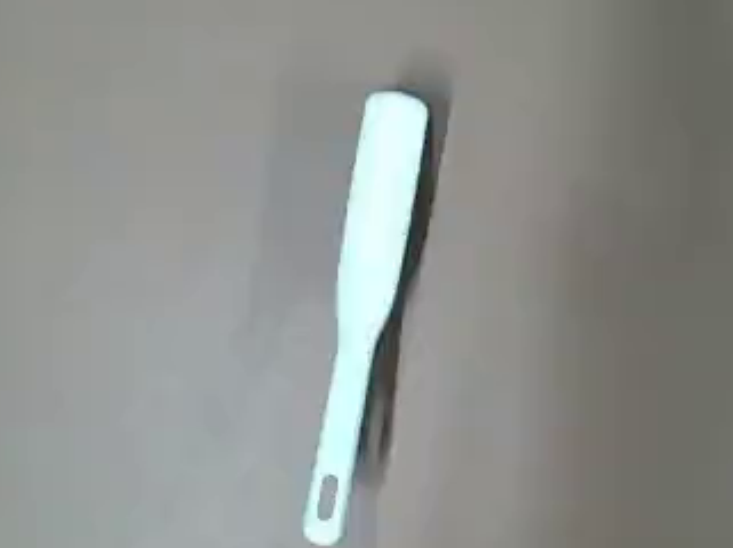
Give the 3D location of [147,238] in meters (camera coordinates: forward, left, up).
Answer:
(0.605, 0.143, 0.022)

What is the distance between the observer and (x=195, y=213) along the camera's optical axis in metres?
0.60

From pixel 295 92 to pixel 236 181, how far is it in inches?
2.72

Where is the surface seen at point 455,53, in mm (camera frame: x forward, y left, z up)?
(582, -58, 140)

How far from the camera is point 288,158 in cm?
59.4

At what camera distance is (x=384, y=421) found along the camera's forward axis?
0.60 m

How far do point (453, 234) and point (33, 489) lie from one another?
1.108 ft

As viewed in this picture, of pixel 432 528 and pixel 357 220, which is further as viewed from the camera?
pixel 432 528

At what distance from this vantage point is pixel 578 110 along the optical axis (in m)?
0.58

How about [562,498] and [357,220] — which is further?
[562,498]

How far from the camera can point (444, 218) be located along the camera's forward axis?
58.7 cm

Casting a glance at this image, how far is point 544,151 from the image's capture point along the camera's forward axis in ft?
1.90

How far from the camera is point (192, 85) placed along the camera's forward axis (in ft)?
1.96

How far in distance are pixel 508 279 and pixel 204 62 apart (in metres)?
0.24

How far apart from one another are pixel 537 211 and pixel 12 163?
1.133 feet

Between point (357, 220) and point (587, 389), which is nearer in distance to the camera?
point (357, 220)

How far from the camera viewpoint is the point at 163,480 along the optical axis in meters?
0.61

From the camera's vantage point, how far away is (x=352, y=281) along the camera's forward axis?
0.54 m

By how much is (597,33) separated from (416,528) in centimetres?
34.9

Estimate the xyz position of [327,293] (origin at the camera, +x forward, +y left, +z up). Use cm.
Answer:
(59.7, 2.5, -1.4)

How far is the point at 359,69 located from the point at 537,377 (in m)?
0.23
